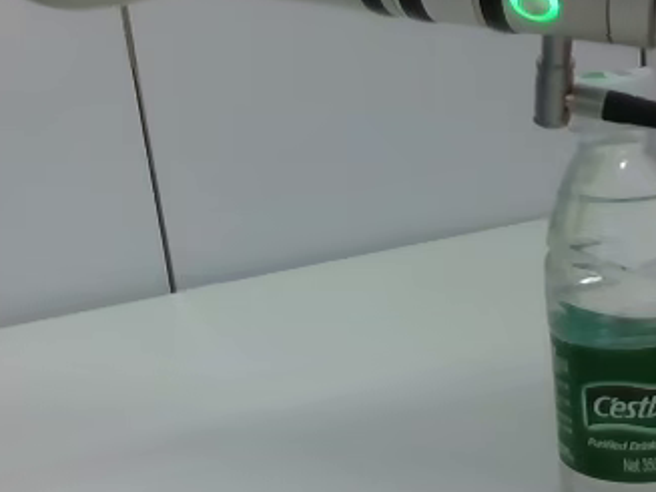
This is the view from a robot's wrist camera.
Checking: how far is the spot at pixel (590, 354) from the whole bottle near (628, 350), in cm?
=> 1.5 cm
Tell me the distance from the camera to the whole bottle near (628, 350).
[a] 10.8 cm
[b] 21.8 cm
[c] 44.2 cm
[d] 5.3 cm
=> [c]
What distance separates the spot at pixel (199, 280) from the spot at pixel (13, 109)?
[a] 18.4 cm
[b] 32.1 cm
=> [a]
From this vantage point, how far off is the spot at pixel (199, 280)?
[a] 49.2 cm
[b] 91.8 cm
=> [b]
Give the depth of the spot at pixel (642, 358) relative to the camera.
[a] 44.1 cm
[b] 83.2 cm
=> [a]
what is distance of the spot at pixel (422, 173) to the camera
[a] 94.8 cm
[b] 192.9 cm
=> [a]
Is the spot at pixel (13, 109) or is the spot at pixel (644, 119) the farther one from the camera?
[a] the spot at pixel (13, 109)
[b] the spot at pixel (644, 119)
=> [a]
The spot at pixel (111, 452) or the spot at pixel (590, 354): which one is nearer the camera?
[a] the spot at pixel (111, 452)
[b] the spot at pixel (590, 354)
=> [b]
